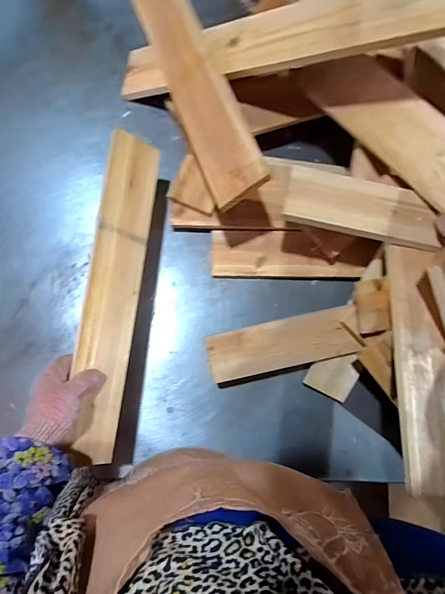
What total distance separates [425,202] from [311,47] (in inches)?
10.21

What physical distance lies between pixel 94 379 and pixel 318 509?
0.327 m

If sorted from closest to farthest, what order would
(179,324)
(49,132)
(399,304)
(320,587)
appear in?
1. (320,587)
2. (399,304)
3. (179,324)
4. (49,132)

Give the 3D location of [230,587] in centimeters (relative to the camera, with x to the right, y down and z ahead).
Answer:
(0.6, 17.7, 18.5)

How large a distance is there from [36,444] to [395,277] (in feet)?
1.798

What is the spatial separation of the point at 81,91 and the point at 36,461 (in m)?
0.655

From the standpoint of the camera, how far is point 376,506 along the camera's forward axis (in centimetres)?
66.4

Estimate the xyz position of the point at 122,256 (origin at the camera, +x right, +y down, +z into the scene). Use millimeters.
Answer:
(-152, -54, 530)

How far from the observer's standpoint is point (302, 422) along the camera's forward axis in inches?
24.38

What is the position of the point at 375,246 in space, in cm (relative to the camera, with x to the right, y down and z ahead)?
(24.2, -6.9, 62.7)

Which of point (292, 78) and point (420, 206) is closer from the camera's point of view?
point (420, 206)

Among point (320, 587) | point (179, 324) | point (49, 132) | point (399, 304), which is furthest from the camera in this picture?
point (49, 132)

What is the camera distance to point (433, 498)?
465 millimetres

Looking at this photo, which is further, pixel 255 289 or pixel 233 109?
pixel 255 289

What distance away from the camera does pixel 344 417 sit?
24.60 inches

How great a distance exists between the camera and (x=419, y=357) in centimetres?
52.8

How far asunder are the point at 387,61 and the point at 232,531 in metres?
0.676

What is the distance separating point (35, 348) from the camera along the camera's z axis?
1.982 feet

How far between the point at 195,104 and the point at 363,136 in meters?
0.255

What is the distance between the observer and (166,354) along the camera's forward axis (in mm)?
617

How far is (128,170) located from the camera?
55.5 cm

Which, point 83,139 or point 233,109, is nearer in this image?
point 233,109

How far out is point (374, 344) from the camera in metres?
0.566
